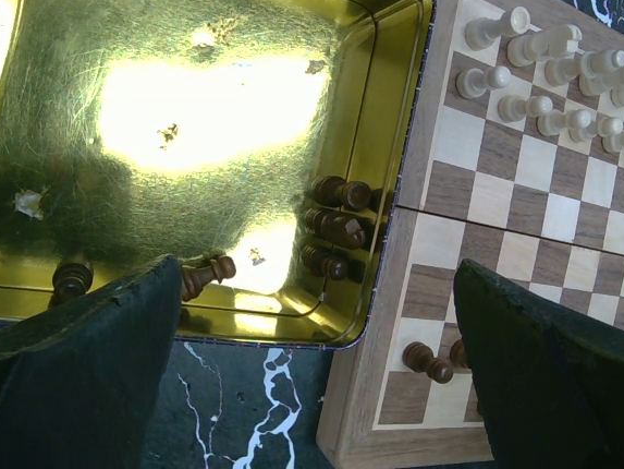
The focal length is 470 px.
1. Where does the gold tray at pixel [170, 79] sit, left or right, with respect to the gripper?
left
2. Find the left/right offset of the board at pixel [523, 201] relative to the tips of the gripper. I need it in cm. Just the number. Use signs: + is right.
+12.2
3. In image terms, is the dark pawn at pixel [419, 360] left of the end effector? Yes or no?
no
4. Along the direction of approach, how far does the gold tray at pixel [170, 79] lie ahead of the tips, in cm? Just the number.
9.9
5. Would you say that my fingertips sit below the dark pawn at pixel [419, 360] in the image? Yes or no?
no
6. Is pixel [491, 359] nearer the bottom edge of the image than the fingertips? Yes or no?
yes
